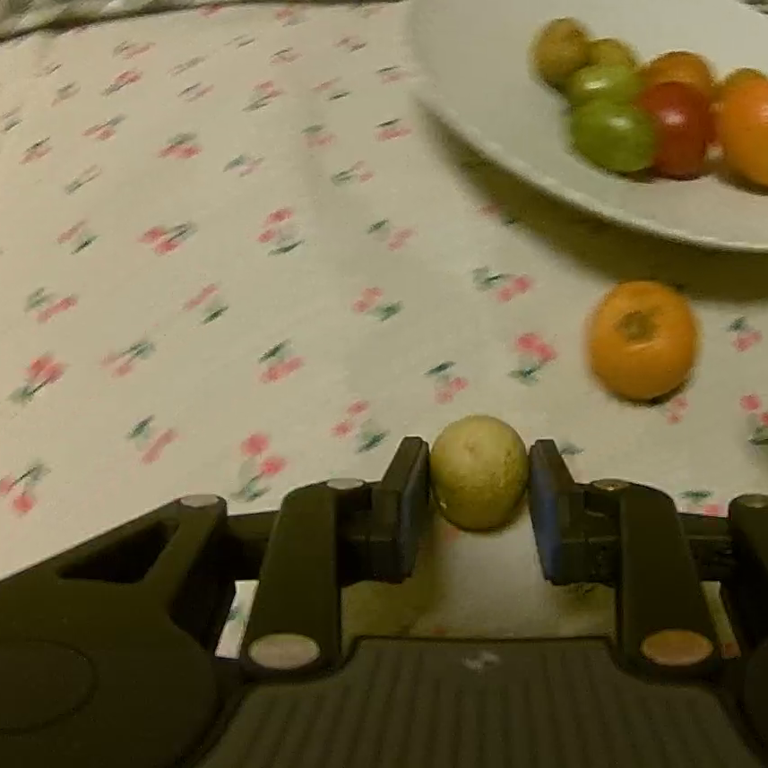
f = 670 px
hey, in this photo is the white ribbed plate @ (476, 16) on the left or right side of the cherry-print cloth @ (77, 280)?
right
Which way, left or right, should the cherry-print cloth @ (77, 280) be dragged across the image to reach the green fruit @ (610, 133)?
right
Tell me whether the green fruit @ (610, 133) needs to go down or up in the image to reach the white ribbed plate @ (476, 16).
up
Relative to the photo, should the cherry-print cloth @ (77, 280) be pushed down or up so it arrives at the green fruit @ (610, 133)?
up
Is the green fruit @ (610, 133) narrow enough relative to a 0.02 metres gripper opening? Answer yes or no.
no
